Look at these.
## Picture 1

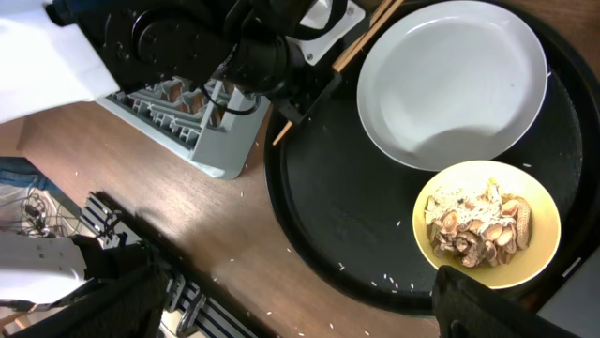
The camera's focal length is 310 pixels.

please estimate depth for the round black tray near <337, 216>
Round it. approx. 0.39 m
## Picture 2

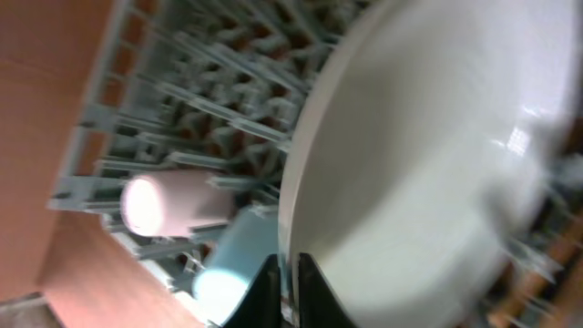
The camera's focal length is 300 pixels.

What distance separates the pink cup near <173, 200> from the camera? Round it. approx. 0.26 m
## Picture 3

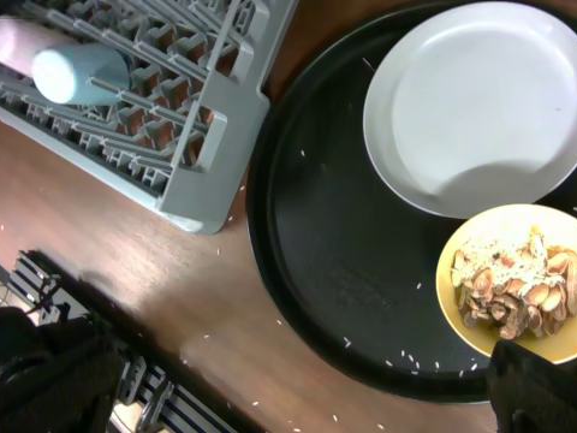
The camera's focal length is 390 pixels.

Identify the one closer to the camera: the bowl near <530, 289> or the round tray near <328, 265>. the bowl
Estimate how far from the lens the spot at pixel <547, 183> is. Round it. approx. 0.31 m
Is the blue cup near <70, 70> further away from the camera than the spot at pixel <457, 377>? yep
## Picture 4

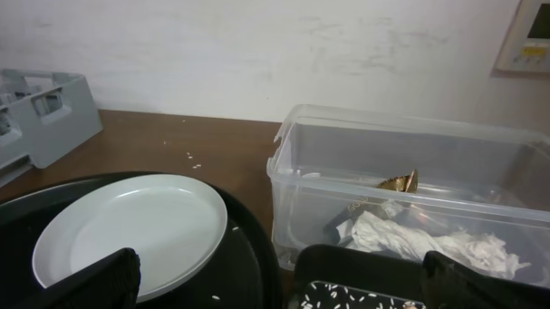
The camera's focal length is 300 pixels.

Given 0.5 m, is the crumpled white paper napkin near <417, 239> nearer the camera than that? yep
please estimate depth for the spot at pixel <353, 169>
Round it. approx. 0.45 m
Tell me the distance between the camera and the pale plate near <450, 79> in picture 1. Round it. approx. 0.34 m
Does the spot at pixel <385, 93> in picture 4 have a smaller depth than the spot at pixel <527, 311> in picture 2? nope
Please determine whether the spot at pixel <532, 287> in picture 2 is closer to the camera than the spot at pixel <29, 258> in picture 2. yep
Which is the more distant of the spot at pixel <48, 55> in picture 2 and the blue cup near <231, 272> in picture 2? the spot at pixel <48, 55> in picture 2
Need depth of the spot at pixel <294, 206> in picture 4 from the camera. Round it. approx. 0.28 m
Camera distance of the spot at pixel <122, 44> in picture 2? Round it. approx. 0.34 m
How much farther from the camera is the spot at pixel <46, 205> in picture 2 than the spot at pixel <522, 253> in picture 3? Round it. 0.19 m
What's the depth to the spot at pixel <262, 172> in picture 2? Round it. approx. 0.32 m
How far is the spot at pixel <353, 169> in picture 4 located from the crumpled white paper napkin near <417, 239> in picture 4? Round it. approx. 0.19 m
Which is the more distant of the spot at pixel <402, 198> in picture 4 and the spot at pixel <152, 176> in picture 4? the spot at pixel <152, 176> in picture 4
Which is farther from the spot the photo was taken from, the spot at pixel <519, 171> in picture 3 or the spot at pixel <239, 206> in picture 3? the spot at pixel <239, 206> in picture 3
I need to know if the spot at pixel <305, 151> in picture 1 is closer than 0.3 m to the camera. nope
